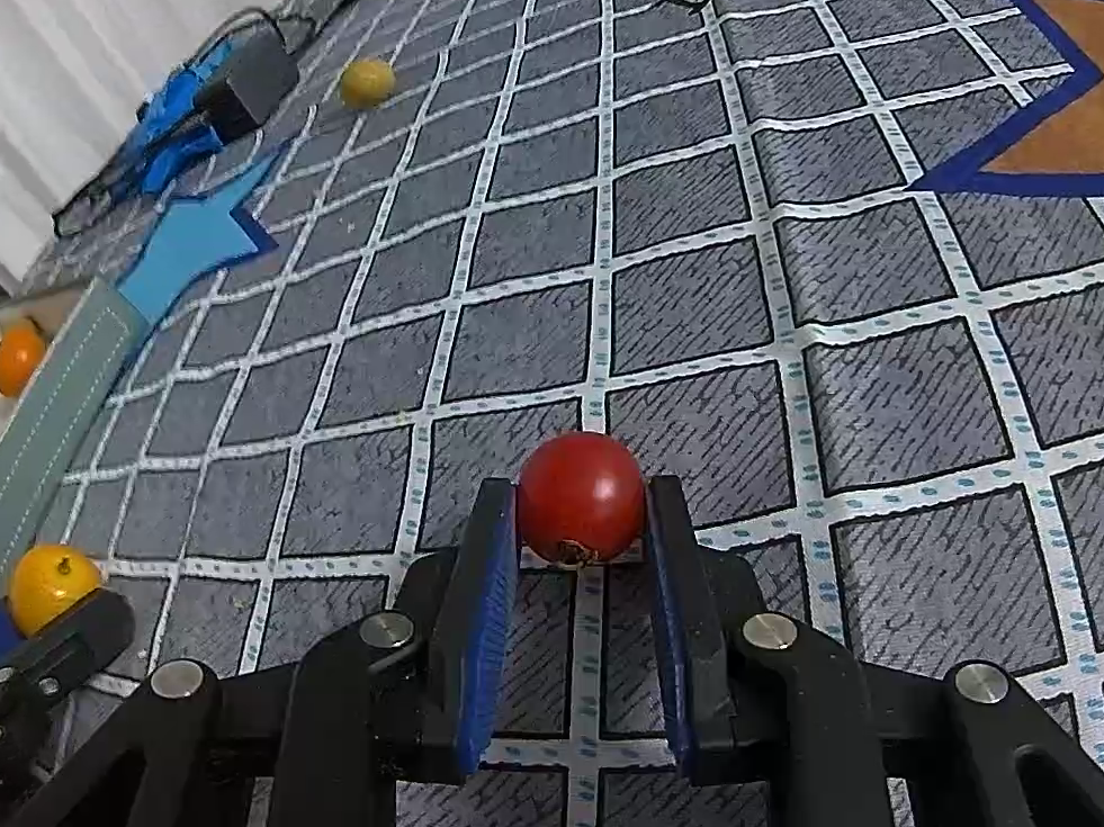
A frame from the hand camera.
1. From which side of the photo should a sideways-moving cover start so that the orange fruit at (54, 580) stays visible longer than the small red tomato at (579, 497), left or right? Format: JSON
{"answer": "right"}
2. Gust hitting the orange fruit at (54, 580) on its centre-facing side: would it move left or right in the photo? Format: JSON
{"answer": "left"}
